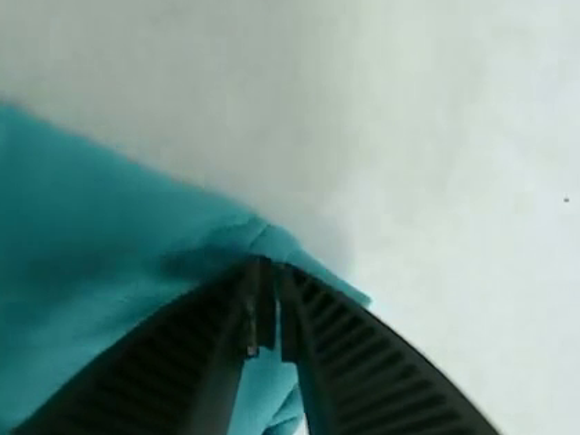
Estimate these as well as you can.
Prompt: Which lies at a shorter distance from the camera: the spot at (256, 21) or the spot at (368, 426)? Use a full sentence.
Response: Between the spot at (256, 21) and the spot at (368, 426), the one that comes first in depth is the spot at (368, 426).

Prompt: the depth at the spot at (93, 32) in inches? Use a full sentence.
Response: The spot at (93, 32) appears at a camera distance of 4.7 in.

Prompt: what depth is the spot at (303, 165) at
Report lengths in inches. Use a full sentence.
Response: As far as I can tell, the spot at (303, 165) is 5.2 in from the camera.

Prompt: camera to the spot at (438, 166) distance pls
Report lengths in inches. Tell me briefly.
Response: The depth of the spot at (438, 166) is 5.3 in.

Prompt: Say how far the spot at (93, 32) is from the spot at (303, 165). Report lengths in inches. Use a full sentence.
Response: The real-world distance between the spot at (93, 32) and the spot at (303, 165) is approximately 1.9 in.

